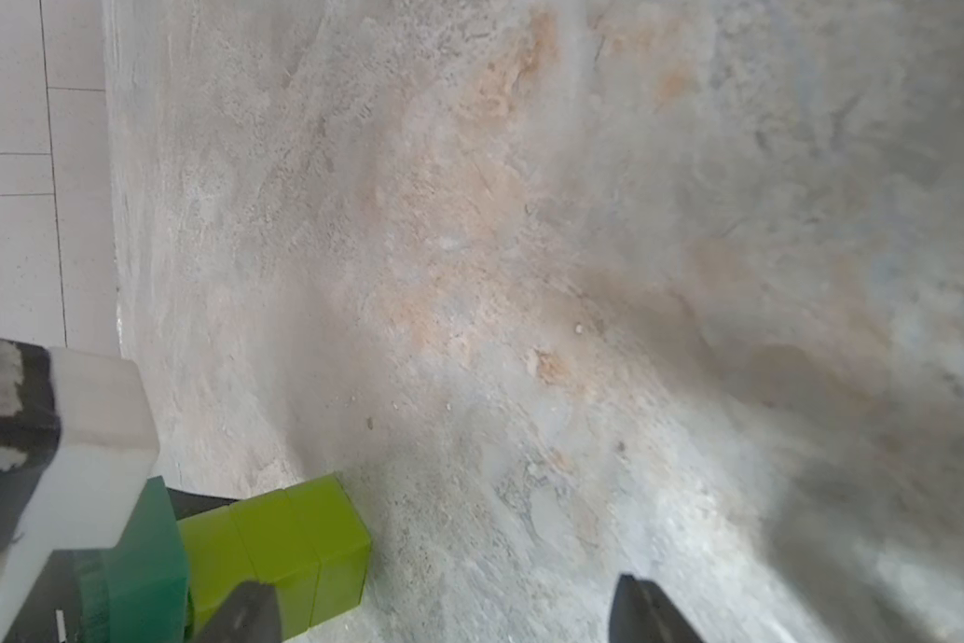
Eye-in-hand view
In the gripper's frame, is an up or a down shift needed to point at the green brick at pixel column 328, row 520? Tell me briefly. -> It's down.
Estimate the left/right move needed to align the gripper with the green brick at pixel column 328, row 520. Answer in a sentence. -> The side-to-side move that centers the gripper on the green brick at pixel column 328, row 520 is 0.040 meters left.
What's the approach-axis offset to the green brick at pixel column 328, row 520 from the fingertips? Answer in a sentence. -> The fingertips would draw even with the green brick at pixel column 328, row 520 after a forward move of 0.091 meters.
